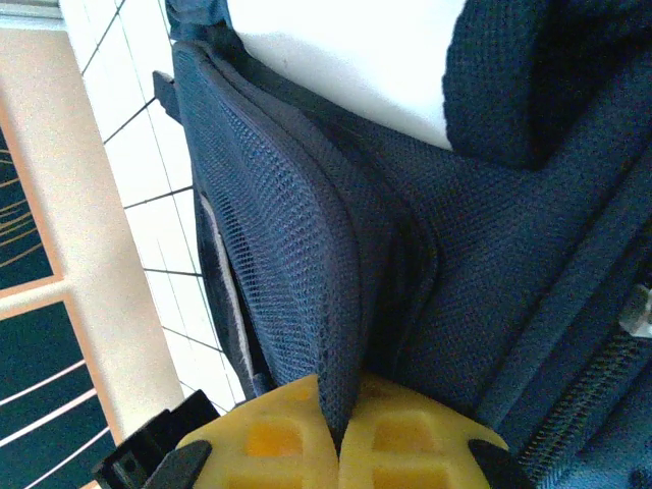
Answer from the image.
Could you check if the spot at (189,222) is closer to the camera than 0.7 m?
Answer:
yes
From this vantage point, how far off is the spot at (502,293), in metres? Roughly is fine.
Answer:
0.07 m
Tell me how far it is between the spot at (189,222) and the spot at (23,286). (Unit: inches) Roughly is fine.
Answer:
14 in
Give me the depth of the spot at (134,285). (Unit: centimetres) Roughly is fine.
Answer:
70 cm
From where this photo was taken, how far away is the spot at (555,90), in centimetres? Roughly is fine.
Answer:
7 cm
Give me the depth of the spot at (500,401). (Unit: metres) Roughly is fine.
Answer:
0.07 m
